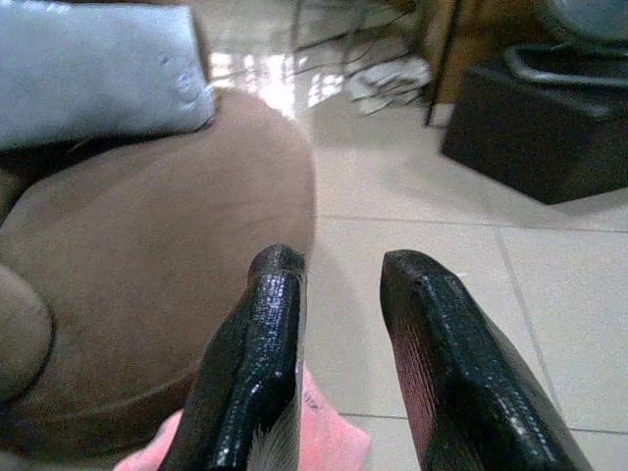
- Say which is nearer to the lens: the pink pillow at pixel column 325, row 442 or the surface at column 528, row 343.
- the pink pillow at pixel column 325, row 442
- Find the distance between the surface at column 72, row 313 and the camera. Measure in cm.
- approx. 47.9cm
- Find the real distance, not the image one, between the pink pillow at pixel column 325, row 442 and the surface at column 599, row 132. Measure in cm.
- approx. 93.8cm
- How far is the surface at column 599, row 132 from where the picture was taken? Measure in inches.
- approx. 37.5in
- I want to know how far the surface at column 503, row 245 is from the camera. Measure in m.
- approx. 1.024m
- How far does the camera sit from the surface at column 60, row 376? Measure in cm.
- approx. 44.6cm
